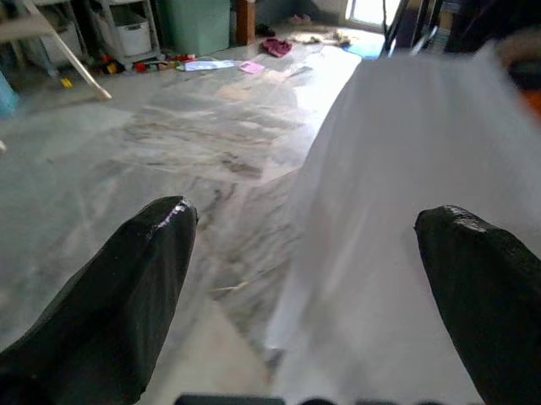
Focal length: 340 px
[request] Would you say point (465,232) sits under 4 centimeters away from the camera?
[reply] no
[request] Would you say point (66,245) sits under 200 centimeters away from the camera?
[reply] yes
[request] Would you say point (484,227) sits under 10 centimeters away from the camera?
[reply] yes
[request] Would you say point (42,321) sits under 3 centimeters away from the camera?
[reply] no
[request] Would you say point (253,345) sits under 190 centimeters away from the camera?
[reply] yes
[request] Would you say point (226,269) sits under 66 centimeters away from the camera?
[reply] no
